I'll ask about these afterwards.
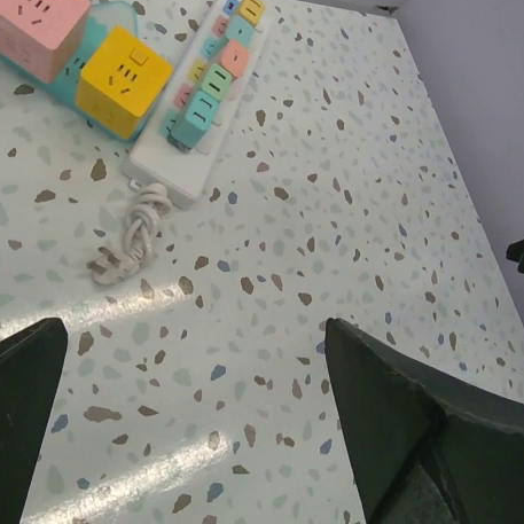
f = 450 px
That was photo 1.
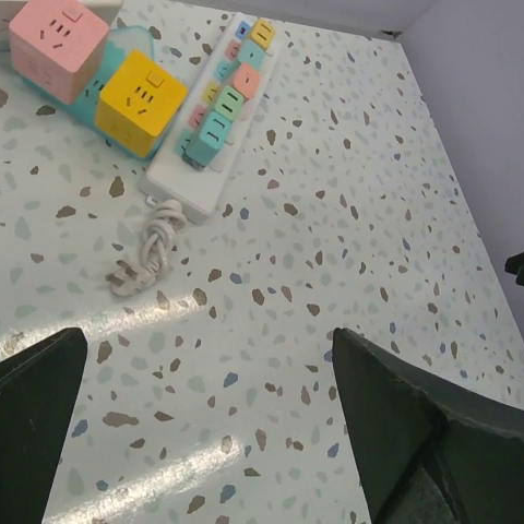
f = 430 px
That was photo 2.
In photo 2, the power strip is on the left.
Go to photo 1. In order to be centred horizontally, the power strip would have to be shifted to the right.
